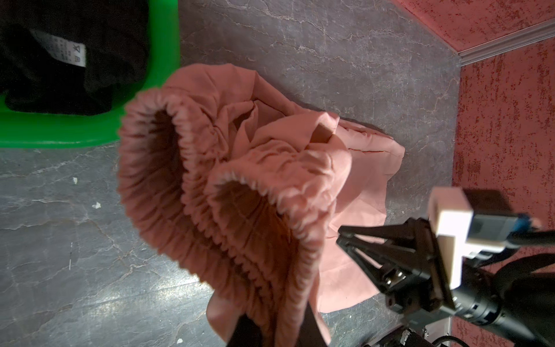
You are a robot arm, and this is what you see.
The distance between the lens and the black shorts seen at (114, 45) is 0.12 m.
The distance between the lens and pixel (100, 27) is 0.11 m.
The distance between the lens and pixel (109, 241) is 0.21 m.
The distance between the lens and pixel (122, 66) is 0.14 m.
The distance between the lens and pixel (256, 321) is 0.06 m.
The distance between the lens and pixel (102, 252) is 0.20 m.
